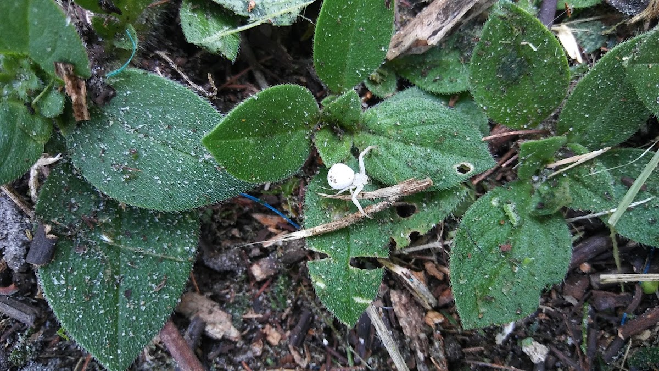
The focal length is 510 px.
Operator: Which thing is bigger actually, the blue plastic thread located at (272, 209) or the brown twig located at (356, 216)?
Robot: the brown twig
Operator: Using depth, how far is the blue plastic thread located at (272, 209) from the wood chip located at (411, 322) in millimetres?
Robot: approx. 49 mm
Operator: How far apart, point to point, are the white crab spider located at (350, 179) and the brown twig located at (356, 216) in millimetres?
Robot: approx. 10 mm
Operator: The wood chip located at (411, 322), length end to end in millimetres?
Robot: approx. 21 mm
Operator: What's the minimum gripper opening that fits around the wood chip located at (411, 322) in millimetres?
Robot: approx. 7 mm
